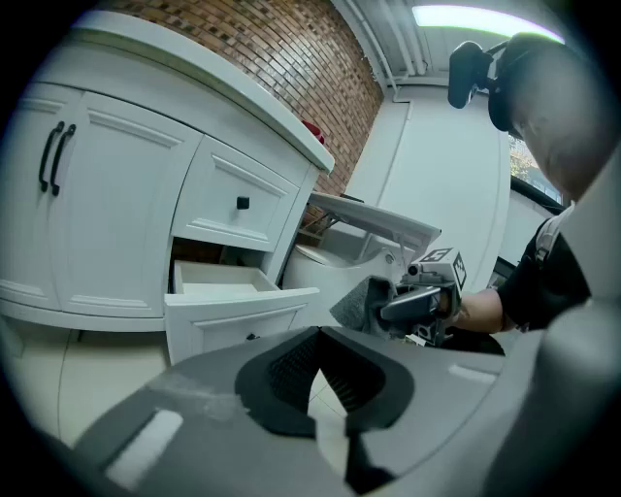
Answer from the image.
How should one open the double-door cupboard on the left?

Pull the dark vertical handles outward.

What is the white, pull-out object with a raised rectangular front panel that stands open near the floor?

An open drawer.

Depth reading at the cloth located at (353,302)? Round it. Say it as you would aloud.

seventeen centimetres

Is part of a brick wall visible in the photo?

Yes, it is.

